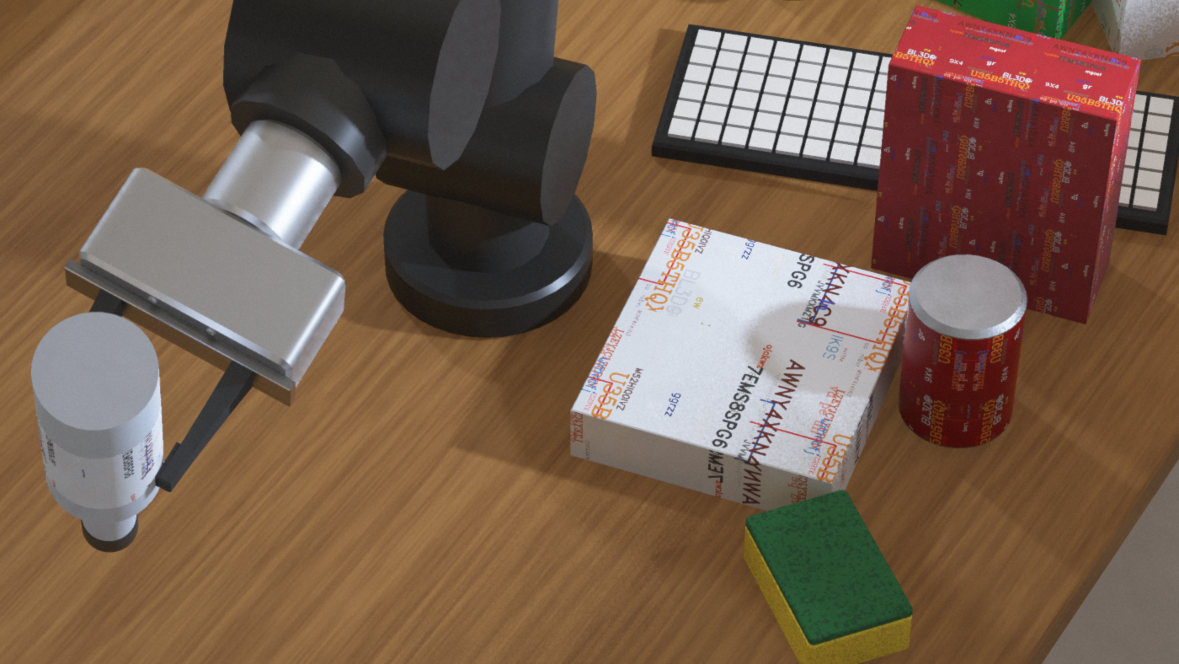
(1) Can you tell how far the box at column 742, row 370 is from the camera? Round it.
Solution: 7 ft
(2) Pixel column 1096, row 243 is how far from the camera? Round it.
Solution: 8 ft
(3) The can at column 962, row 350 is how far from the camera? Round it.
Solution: 7 ft
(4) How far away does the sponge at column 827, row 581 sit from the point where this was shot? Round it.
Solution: 7 ft
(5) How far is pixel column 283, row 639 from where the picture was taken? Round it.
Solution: 7 ft
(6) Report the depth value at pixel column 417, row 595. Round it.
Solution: 7 ft
